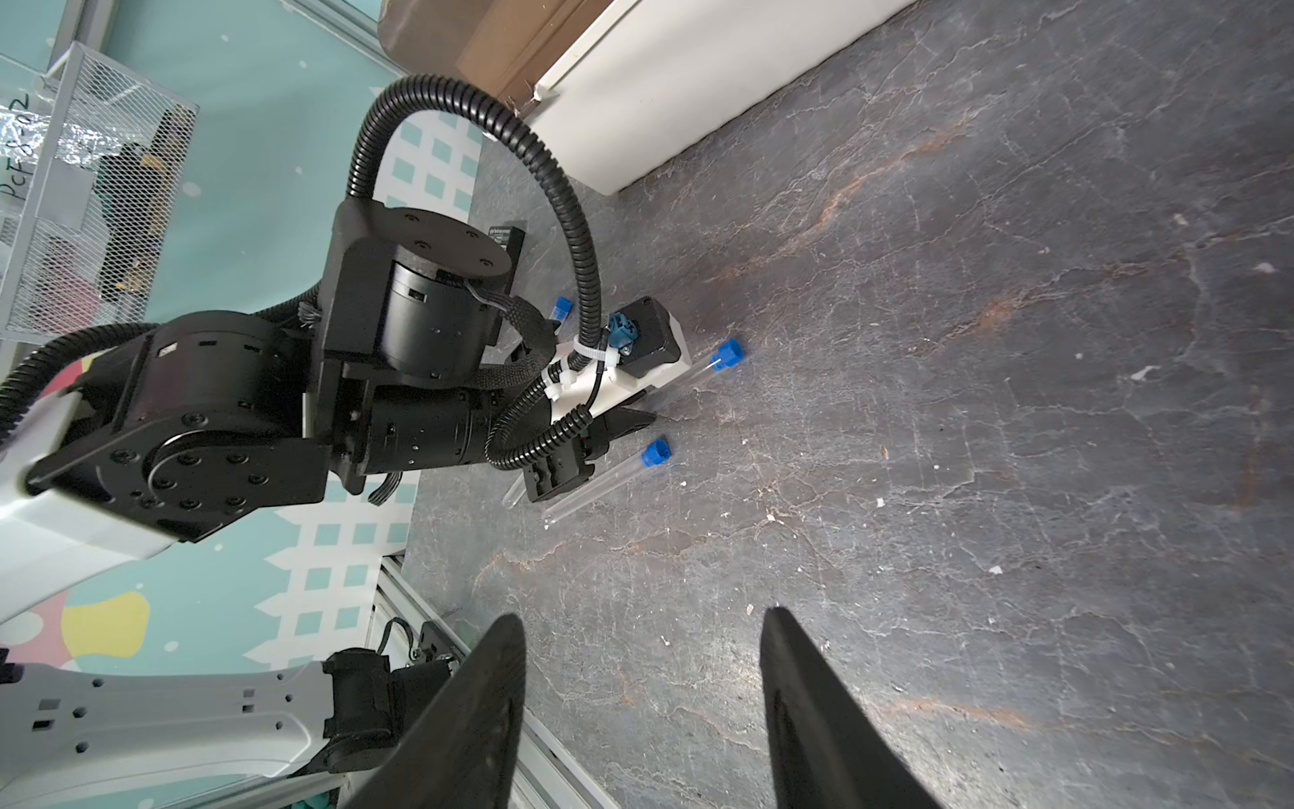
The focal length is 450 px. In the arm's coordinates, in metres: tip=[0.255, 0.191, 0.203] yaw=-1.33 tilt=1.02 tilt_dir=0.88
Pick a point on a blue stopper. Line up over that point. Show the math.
Blue stopper: at (658, 453)
Going straight down, the gripper lands at: (908, 588)
Offset right in the picture ≈ -0.157 m
Offset up in the picture ≈ 0.080 m
Picture right, in the arm's axes = (cos(yaw), sin(yaw)) = (cos(-1.33), sin(-1.33)) = (0.238, -0.971)
Picture up, in the arm's axes = (-sin(yaw), cos(yaw)) = (0.971, 0.238)
Move = offset right * picture right + offset up * picture up = -0.157 * (0.238, -0.971) + 0.080 * (0.971, 0.238) = (0.040, 0.171) m
Target = tip + move = (0.255, 0.191) + (0.040, 0.171) = (0.295, 0.362) m
Length of the move = sqrt(0.040^2 + 0.171^2) = 0.176 m
Lined up to begin with (within 0.02 m)? 0.176 >= 0.02, so no
